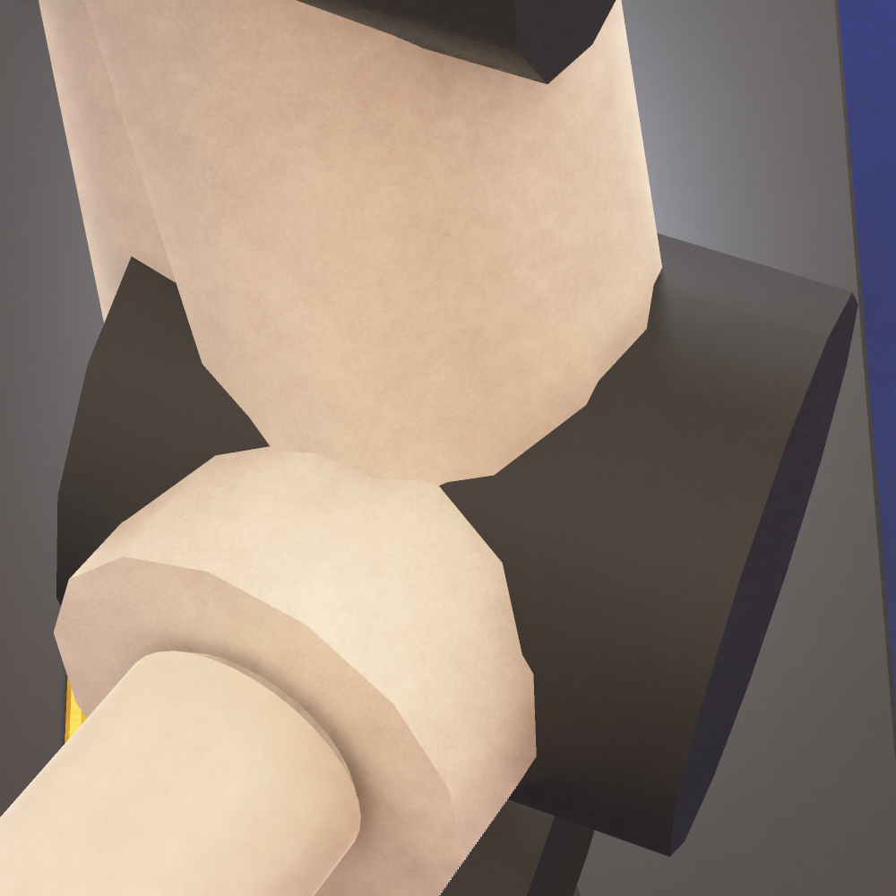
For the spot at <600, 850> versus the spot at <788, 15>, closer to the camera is the spot at <600, 850>.
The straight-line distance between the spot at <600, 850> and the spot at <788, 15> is 403mm.
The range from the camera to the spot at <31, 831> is 366mm.
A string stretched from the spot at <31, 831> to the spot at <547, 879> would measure 275mm.
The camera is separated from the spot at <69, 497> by 410mm.
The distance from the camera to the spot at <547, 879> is 621mm.
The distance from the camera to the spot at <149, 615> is 394mm.
